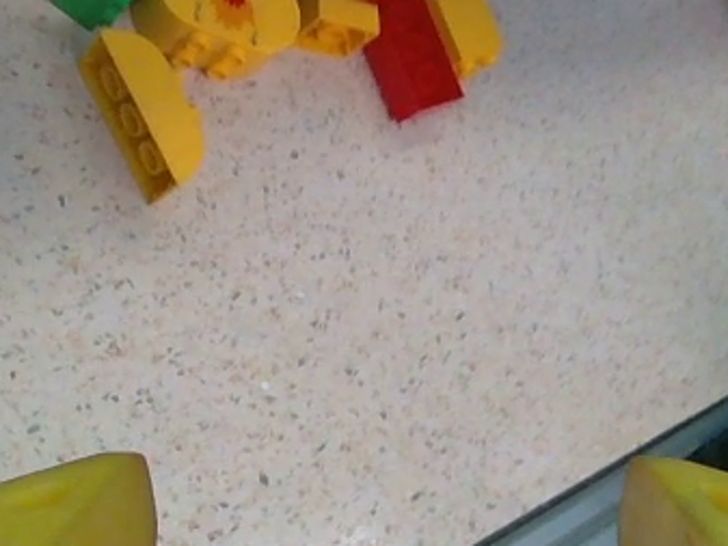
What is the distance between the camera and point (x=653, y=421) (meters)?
around 0.464 m
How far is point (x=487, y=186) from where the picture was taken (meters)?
around 0.432 m
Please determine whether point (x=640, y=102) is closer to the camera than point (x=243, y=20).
no
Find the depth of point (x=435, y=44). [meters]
around 0.399 m
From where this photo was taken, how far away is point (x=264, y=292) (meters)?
around 0.352 m
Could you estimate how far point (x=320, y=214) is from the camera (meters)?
around 0.374 m
